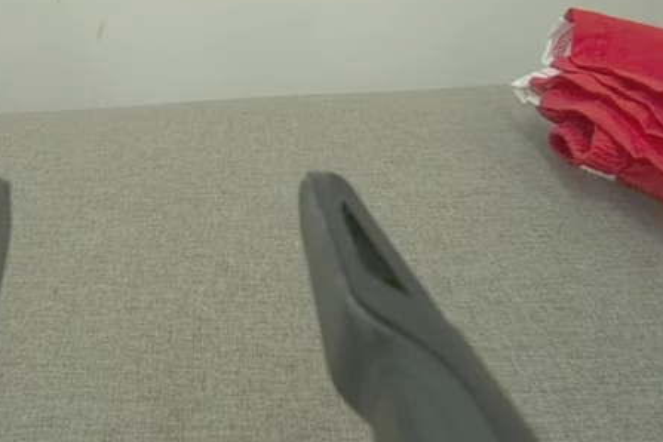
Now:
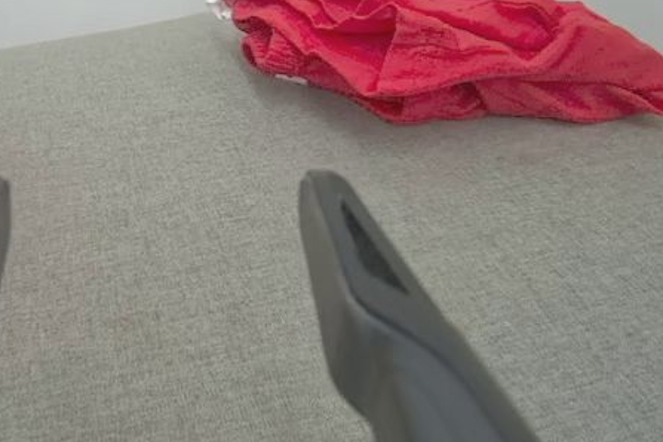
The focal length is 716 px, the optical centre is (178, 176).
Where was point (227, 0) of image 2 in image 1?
[536, 87]
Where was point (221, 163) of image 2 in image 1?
[534, 248]
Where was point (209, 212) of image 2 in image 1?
[530, 295]
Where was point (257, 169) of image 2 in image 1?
[572, 260]
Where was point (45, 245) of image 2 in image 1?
hidden
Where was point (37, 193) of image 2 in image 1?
hidden
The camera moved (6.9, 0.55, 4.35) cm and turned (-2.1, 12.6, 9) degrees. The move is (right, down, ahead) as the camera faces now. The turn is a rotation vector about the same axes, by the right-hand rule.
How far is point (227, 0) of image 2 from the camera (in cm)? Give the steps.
Same point in image 1: (536, 87)
Lens distortion: small
With the camera's turn undone = (536, 87) rotated by (2.1, -12.6, -9) degrees = (340, 29)
Disparity in x = 340 - 227 = 113 px
Pixels from centre = 340 - 178 = 162 px
Depth = (focal length · move right - pixels from centre · move ahead) / disparity = (716 · 6.9 - 162 · 4.35) / 113 = (4940.4 - 704.7) / 113 = 4235.7 / 113 = 37.5 cm
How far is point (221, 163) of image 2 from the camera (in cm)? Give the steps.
Same point in image 1: (534, 248)
Lens distortion: small
With the camera's turn undone = (534, 248) rotated by (2.1, -12.6, -9) degrees = (359, 177)
Disparity in x = 359 - 221 = 138 px
Pixels from centre = 359 - 178 = 181 px
Depth = (focal length · move right - pixels from centre · move ahead) / disparity = (716 · 6.9 - 181 · 4.35) / 138 = (4940.4 - 787.35) / 138 = 4153.05 / 138 = 30.1 cm
